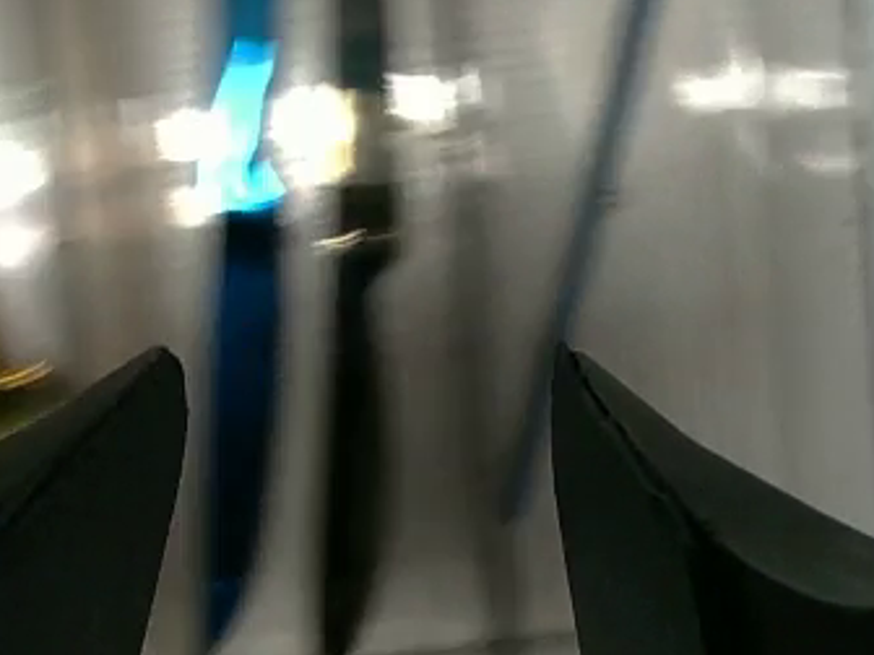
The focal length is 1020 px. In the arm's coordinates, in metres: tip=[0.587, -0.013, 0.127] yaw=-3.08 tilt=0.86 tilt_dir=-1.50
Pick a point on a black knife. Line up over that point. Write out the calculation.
Black knife: at (365, 243)
Where the gripper would land: (388, 314)
Offset right in the picture: about -0.006 m
Offset up in the picture: about 0.017 m
Picture right, in the arm's axes = (cos(yaw), sin(yaw)) = (cos(-3.08), sin(-3.08)) = (-0.998, -0.062)
Picture up, in the arm's axes = (-sin(yaw), cos(yaw)) = (0.062, -0.998)
Move = offset right * picture right + offset up * picture up = -0.006 * (-0.998, -0.062) + 0.017 * (0.062, -0.998) = (0.007, -0.017) m
New position = tip + move = (0.587, -0.013) + (0.007, -0.017) = (0.594, -0.030) m
Distance to move = sqrt(0.007^2 + (-0.017)^2) = 0.018 m
Lined up before the move (within 0.02 m)? 0.018 < 0.02, so yes
